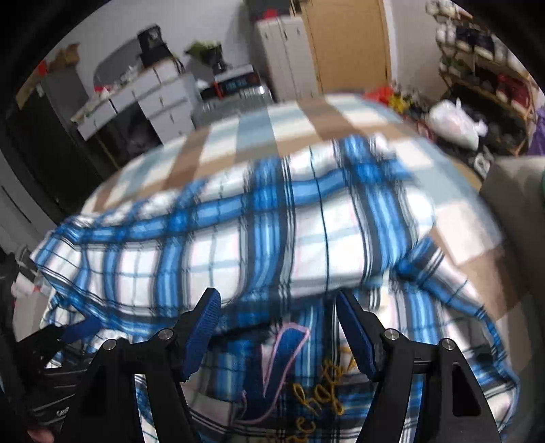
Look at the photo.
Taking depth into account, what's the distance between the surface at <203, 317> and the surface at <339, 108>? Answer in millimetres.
393 millimetres
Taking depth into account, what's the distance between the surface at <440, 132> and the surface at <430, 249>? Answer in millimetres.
1001 millimetres
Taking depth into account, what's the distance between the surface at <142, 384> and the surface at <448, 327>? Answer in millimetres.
221 millimetres
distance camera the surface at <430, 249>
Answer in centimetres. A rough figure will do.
Estimated at 13 centimetres.
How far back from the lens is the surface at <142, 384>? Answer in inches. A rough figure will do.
Maybe 4 inches.
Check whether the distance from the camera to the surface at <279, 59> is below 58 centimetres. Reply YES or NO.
NO
